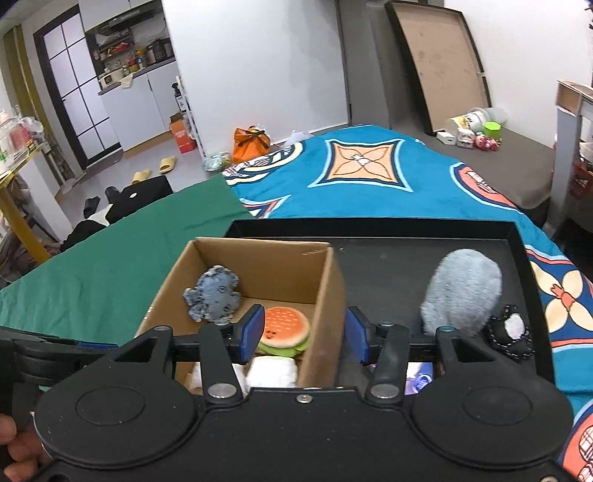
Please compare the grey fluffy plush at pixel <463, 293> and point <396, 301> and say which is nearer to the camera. The grey fluffy plush at pixel <463, 293>.
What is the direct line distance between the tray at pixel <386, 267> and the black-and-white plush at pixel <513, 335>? 6.8 inches.
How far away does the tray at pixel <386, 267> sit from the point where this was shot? 12.6 inches.
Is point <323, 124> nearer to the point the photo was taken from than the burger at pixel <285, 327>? No.
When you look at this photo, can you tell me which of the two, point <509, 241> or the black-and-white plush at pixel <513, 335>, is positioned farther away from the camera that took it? Point <509, 241>.
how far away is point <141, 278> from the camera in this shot 15.2 inches.
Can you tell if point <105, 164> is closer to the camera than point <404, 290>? No.
